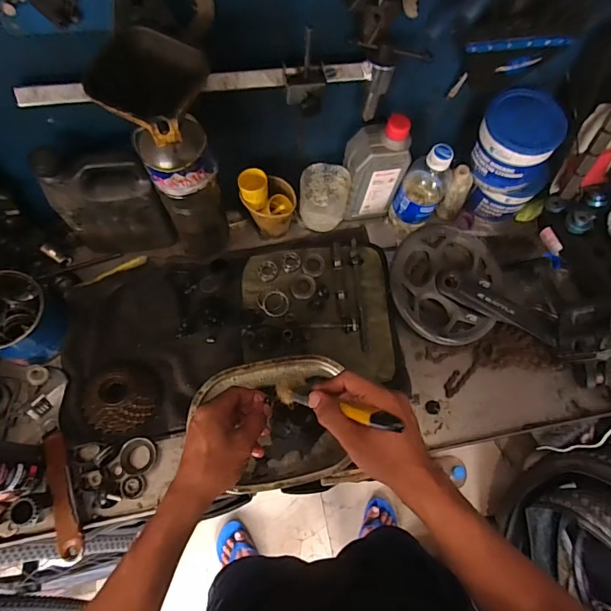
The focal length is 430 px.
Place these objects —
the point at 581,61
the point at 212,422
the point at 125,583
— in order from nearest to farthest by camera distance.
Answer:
the point at 125,583 < the point at 212,422 < the point at 581,61

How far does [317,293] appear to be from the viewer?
0.63 metres

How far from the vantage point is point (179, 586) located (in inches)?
46.84

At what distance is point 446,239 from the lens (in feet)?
2.12

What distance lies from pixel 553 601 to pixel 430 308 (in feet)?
1.23

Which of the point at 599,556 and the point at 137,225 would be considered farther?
the point at 599,556

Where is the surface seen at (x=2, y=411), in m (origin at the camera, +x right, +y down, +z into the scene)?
(-0.398, 0.139, 0.562)

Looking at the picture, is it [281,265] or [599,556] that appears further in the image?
[599,556]

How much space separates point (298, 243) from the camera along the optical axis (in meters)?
0.67

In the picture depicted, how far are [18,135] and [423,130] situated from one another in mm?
522

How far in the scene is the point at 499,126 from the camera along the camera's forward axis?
1.846 ft

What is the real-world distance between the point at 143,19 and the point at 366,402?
1.346ft

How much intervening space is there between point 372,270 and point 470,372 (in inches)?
8.12

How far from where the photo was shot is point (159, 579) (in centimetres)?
37.0

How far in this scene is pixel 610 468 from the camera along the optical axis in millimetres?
970

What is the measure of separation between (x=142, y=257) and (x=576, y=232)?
659 mm

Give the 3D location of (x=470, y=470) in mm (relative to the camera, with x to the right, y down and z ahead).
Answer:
(525, 525, 1359)

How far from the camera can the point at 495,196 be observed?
2.120 ft

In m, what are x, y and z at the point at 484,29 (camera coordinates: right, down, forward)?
(0.190, -0.293, 0.454)

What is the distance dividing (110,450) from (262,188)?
39.1cm

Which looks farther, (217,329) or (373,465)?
(217,329)

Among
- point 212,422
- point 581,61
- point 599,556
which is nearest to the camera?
point 212,422

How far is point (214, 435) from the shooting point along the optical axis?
16.82 inches
